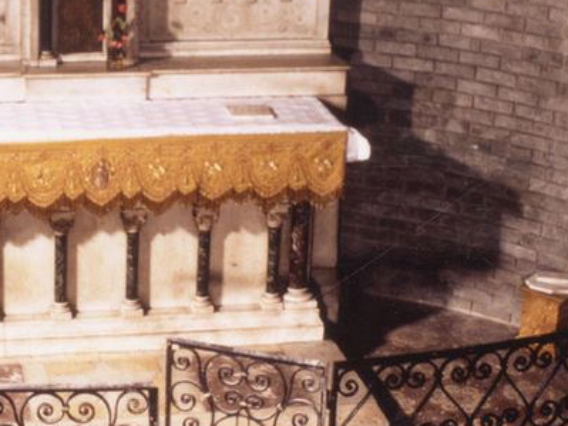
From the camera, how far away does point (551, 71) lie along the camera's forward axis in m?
8.46

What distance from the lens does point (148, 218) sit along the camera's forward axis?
760 centimetres

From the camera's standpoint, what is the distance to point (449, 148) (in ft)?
29.5

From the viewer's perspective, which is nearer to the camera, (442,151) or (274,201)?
(274,201)

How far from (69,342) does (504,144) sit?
3108 mm

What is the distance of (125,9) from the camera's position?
7.62 m

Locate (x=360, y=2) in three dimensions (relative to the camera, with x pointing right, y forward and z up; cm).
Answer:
(50, 889, 138)

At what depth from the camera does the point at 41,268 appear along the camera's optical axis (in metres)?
7.51

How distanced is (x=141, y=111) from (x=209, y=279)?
106 centimetres

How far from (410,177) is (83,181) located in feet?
9.15

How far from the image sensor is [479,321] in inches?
359

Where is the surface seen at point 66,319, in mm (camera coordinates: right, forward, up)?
(-1210, 7490, -596)

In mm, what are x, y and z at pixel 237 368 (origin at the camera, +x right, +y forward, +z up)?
(-256, 7354, -833)

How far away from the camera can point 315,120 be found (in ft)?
24.5

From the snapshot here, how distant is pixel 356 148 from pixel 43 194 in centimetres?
172

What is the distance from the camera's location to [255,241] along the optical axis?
784 cm

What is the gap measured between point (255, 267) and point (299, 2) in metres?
1.61

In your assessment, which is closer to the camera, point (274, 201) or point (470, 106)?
point (274, 201)

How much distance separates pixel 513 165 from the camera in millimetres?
8788

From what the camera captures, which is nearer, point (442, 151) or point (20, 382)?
point (20, 382)

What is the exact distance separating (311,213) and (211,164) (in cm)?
85
